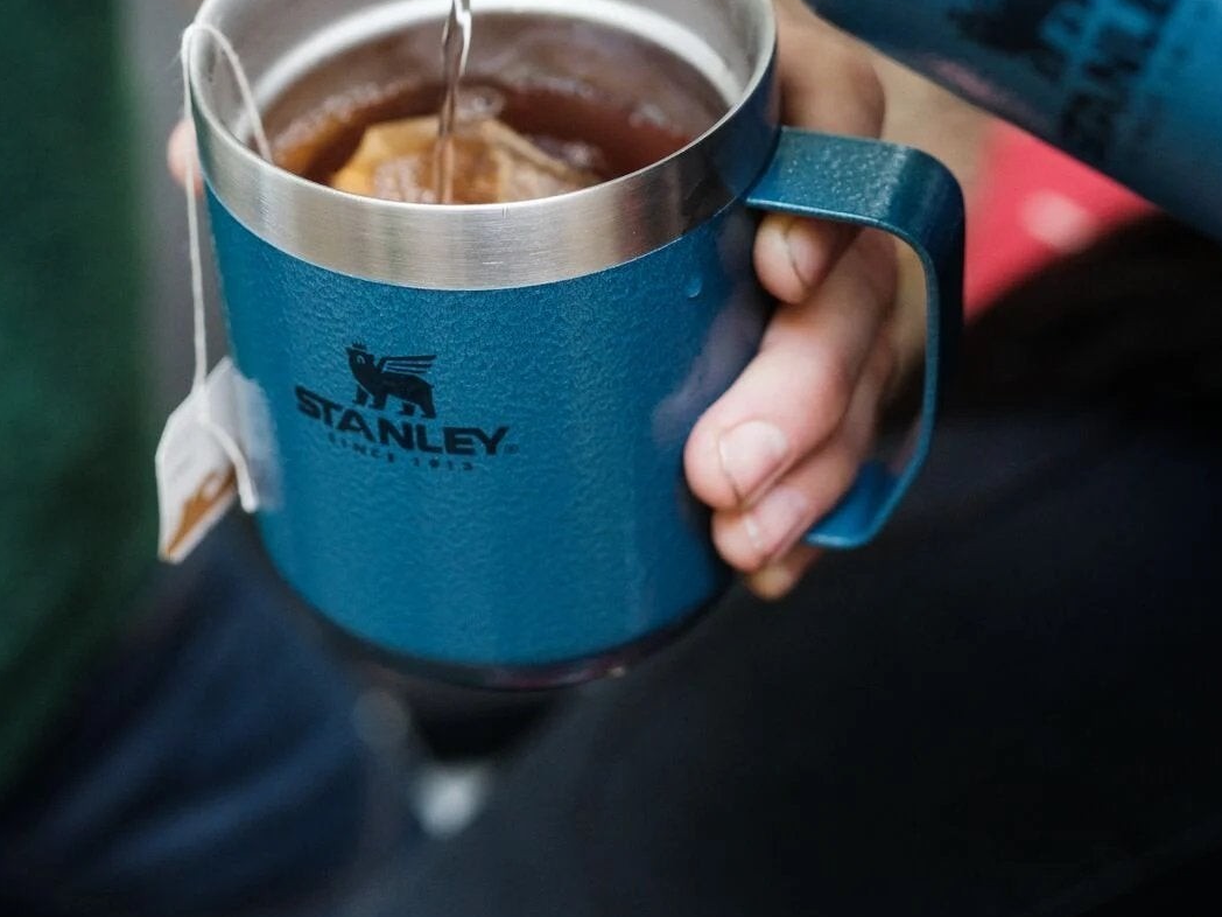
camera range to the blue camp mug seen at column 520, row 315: 0.530 metres
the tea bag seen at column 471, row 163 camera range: 0.576 metres
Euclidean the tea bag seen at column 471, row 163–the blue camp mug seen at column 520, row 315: 0.051 metres
